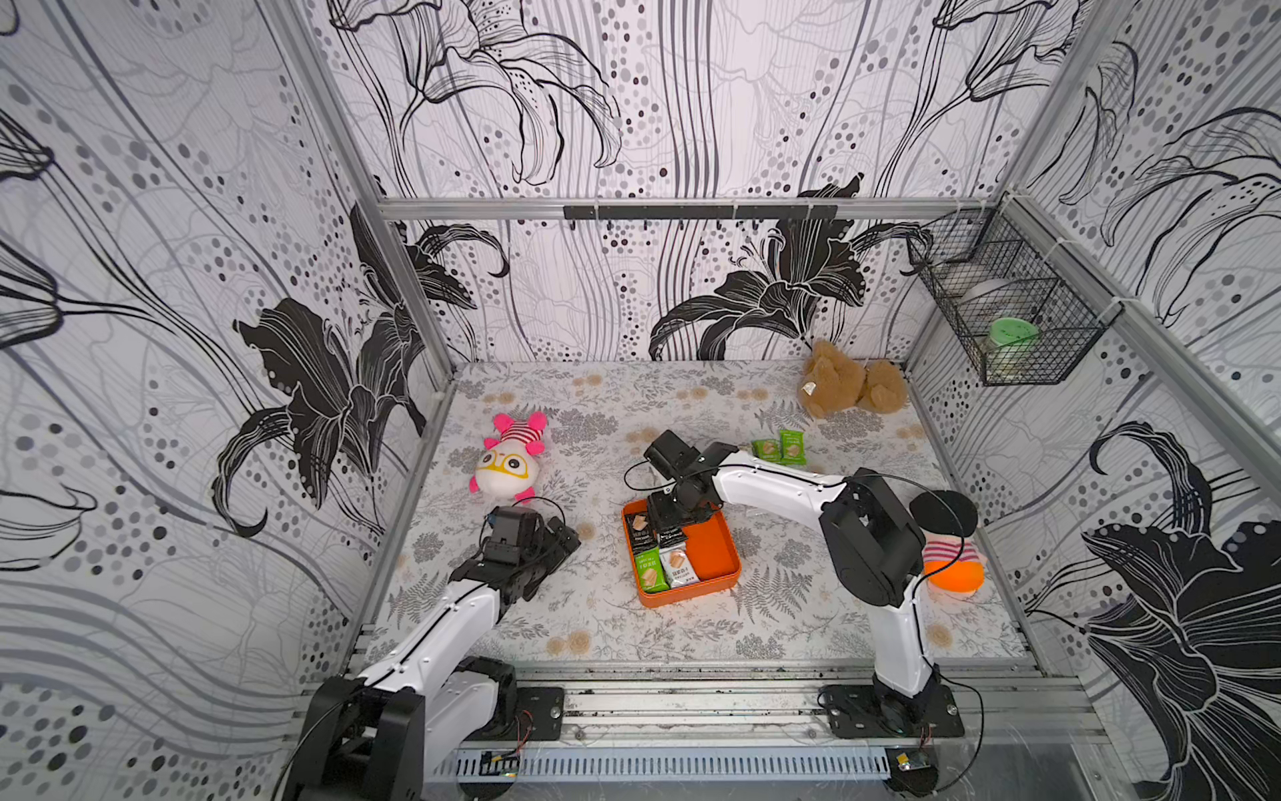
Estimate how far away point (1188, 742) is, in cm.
61.8
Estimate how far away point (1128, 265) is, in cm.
70.4
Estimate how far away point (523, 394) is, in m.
1.181
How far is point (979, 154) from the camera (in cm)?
88.6
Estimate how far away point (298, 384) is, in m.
0.759
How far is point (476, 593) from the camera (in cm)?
58.7
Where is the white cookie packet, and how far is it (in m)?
(680, 571), 0.871 m
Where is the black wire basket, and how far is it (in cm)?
(1023, 315), 83.1 cm
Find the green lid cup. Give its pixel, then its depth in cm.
(1009, 344), 73.0 cm
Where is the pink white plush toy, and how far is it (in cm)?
(508, 465), 96.0 cm
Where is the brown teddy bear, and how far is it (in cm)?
(834, 384), 106.9 cm
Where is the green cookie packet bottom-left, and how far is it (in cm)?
(652, 571), 87.0 cm
